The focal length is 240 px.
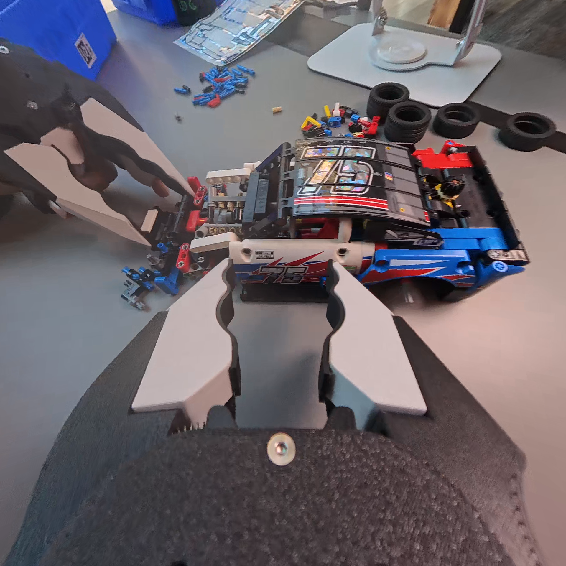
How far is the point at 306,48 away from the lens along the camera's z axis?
37.8 centimetres

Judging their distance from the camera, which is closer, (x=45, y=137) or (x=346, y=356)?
(x=346, y=356)

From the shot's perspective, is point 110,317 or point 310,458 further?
point 110,317

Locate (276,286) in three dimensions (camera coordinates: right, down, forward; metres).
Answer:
(-0.005, 0.003, 0.191)

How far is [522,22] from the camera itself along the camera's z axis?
1.750 metres

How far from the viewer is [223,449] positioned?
0.162ft

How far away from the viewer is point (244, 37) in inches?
15.24

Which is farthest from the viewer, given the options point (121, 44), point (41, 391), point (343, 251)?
point (121, 44)

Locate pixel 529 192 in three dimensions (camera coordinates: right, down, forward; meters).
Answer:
(0.226, -0.083, 0.218)

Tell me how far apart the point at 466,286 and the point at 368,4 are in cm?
55.1

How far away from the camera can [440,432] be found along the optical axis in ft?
0.184

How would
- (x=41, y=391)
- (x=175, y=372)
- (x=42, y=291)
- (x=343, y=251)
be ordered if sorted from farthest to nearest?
(x=42, y=291) → (x=41, y=391) → (x=343, y=251) → (x=175, y=372)

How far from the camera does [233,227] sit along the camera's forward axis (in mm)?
177

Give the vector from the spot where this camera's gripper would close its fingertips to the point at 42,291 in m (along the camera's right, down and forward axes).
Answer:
(-0.219, 0.022, 0.063)

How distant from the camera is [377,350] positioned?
0.076 metres

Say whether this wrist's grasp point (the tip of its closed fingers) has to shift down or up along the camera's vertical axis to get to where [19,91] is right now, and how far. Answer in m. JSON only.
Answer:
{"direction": "up", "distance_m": 0.119}

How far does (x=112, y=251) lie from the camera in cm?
22.9

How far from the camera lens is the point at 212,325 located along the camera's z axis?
0.086m

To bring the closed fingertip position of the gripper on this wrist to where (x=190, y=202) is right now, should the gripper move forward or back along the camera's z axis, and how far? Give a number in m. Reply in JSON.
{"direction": "forward", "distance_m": 0.060}

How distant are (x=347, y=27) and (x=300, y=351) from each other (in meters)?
0.541

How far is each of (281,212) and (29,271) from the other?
0.256m

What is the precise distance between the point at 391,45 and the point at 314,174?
1.151ft

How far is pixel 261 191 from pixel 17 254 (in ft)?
0.858

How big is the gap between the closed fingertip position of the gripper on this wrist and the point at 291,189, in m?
0.046

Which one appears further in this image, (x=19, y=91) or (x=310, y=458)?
(x=19, y=91)

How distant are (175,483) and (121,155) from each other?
0.253 metres

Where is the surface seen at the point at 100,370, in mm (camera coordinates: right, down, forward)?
(-138, 66, 179)
